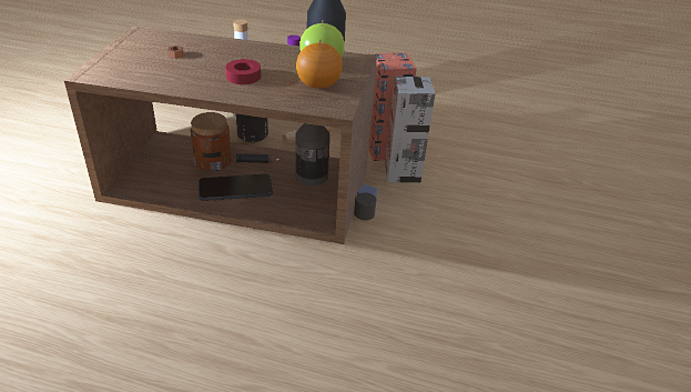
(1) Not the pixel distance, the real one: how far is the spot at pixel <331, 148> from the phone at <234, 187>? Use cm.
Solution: 27.0cm
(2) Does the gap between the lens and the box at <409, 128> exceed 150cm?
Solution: Nope
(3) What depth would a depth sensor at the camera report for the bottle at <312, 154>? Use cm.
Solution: 116.4cm
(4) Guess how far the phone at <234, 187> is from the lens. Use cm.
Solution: 117.7cm
